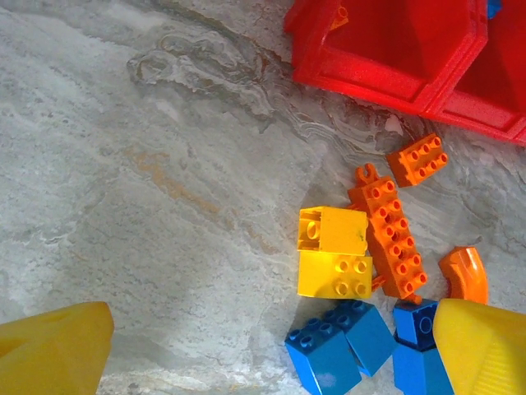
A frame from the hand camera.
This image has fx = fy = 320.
Prompt: Which way should you move, and how far in each direction, so you point directly at the blue brick at (318,350)? Report lengths in centimeters. Tell me briefly.
Response: 3.1 cm to the right and 10.5 cm down.

Prompt: Right or left: which way to slide the gripper toward the orange brick at (421,160)? Tell me briefly.
Response: Right, I think.

Prompt: Horizontal alignment with the yellow brick at (329,230) requires moving which way, left or right? Tell me briefly.
Response: Should be right.

Prompt: i need the depth for the yellow brick at (329,230)
Report lengths in centimeters. Tell me briefly.
Response: About 22.0 cm.

